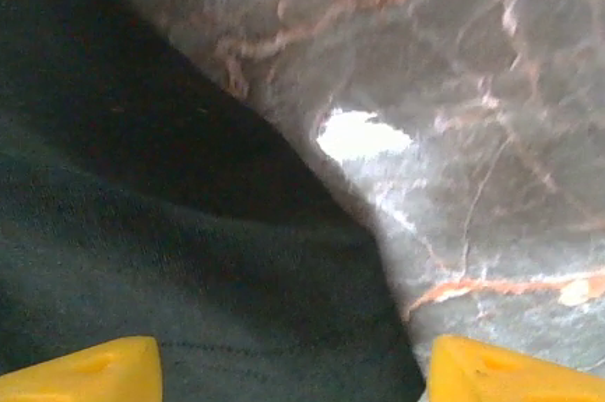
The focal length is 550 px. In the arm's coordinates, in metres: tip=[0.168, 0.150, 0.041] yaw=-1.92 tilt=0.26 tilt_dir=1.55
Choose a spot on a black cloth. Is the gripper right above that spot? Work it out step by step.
Black cloth: at (55, 194)
Going straight down, the gripper lands at: (322, 267)
Error right in the picture ~ -0.058 m
Error up in the picture ~ 0.012 m
Picture right, in the arm's axes = (cos(yaw), sin(yaw)) = (cos(-1.92), sin(-1.92)) = (-0.342, -0.940)
Picture up, in the arm's axes = (-sin(yaw), cos(yaw)) = (0.940, -0.342)
Move = error right * picture right + error up * picture up = -0.058 * (-0.342, -0.940) + 0.012 * (0.940, -0.342) = (0.031, 0.050) m
Goal = tip + move = (0.168, 0.150) + (0.031, 0.050) = (0.199, 0.200) m
Distance to move = sqrt(0.031**2 + 0.050**2) = 0.059 m
Lined up (within 0.02 m)? 0.059 >= 0.02, so no
